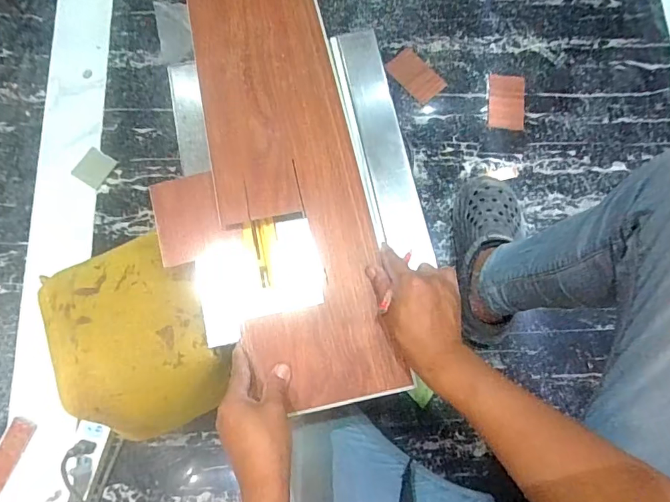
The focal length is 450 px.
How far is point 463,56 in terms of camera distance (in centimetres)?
89.5

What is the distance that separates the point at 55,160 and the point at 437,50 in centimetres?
76.3

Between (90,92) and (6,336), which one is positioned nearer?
(6,336)

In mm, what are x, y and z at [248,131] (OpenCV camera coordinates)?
(-111, -152, 575)

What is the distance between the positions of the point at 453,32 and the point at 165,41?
0.576 meters

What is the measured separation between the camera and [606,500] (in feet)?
1.088

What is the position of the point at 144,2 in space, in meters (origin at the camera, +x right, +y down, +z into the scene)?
(-0.389, -0.507, 0.920)

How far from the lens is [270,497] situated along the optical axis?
1.324ft

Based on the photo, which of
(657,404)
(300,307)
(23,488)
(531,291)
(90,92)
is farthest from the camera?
(90,92)

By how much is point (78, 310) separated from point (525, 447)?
51.6 cm

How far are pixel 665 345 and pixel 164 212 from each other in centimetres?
53.1

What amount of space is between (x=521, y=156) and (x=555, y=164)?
0.202 ft

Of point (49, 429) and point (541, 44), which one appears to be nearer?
point (49, 429)

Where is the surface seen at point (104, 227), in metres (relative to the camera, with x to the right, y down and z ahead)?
(-0.421, -0.043, 0.824)

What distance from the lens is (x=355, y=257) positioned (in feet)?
1.762

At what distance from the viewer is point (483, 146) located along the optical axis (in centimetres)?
85.9

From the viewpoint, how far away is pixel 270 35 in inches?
24.38

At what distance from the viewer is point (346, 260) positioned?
53.7cm

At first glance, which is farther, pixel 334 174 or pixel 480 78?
pixel 480 78

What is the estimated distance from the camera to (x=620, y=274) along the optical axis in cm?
40.7

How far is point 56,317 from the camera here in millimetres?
570

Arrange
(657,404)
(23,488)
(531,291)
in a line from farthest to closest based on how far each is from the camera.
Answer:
1. (23,488)
2. (531,291)
3. (657,404)

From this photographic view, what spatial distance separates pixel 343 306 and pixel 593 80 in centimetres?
71.8
